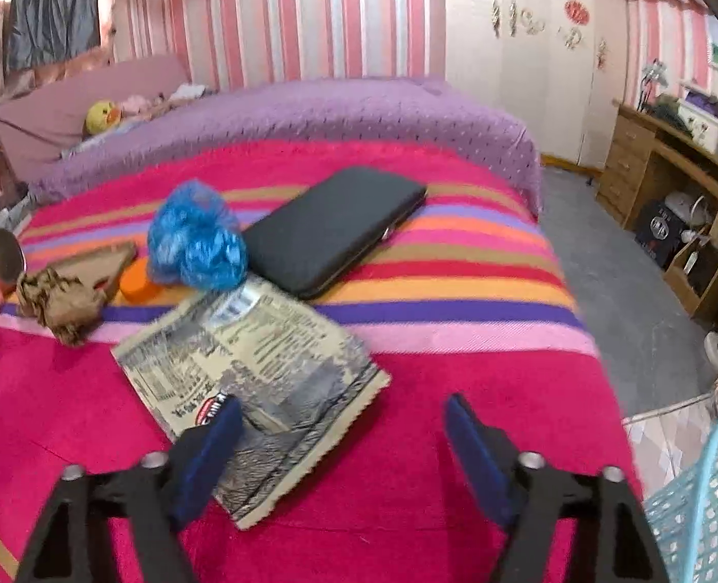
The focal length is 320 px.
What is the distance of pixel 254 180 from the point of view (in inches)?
11.19

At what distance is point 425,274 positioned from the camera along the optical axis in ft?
0.615

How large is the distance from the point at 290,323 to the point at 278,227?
3.34 inches

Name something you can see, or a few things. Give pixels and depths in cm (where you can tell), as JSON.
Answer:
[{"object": "black case", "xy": [335, 225], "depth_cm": 20.6}, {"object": "light blue basket", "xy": [698, 517]}, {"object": "flat printed wrapper", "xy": [258, 363], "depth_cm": 13.0}, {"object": "blue plastic wad", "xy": [198, 246], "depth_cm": 16.1}]

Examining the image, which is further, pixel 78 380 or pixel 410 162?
pixel 410 162

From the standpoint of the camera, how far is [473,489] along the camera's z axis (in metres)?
0.074

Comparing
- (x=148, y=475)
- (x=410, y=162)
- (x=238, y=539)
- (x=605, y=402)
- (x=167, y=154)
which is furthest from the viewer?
(x=167, y=154)

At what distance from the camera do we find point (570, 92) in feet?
5.242

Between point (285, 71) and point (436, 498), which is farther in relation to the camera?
point (285, 71)

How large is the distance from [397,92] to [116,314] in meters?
1.242

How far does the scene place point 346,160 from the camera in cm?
30.5

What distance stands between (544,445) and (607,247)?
63.39 inches

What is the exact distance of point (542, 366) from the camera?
0.138 m

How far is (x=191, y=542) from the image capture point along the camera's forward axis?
0.078 m

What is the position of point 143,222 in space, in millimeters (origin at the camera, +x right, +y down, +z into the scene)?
(-207, -71, 250)

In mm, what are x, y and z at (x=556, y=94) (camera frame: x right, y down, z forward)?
(1462, -1465, 1634)

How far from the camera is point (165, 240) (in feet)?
0.531

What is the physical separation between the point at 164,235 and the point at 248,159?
0.186 meters
